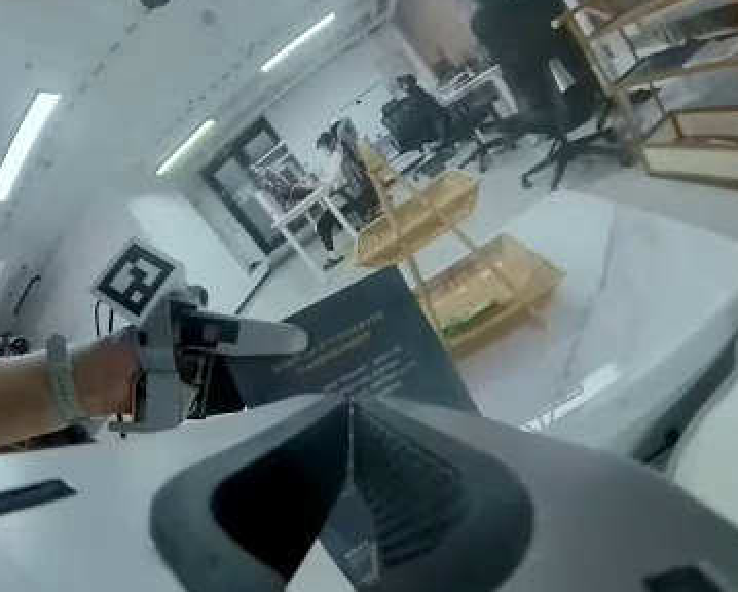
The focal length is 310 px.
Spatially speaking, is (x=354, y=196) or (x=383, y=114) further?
(x=383, y=114)

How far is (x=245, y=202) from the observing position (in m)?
4.657

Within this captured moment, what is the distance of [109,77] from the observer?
6.172 ft

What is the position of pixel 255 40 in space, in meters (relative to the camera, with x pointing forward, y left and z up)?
(3.021, 1.460, 3.251)

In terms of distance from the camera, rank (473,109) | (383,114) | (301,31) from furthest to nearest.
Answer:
(383,114), (301,31), (473,109)

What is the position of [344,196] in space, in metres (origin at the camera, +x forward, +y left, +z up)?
(2.900, 0.239, 0.967)

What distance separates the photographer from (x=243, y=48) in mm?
3040

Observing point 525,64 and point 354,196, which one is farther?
point 354,196

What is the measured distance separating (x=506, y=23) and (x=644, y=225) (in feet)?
3.991

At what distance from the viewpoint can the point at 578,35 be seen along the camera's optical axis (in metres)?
0.842

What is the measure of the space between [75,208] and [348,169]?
4.120 metres

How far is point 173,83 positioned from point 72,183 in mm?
1882

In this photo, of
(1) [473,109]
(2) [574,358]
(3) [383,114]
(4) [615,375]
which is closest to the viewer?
(4) [615,375]

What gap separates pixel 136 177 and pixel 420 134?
430.3 centimetres

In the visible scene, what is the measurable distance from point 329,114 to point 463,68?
2.139 m

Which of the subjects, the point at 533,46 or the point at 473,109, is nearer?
the point at 533,46

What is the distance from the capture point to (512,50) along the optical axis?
104.2cm

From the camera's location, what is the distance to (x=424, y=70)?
4.025m

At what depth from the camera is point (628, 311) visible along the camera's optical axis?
32.7cm

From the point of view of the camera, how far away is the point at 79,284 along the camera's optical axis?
363.6 centimetres

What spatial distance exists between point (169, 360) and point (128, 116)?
4.132 metres

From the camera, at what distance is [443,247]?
1.980m

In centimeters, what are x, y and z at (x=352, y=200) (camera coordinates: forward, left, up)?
(295.0, 16.0, 94.0)
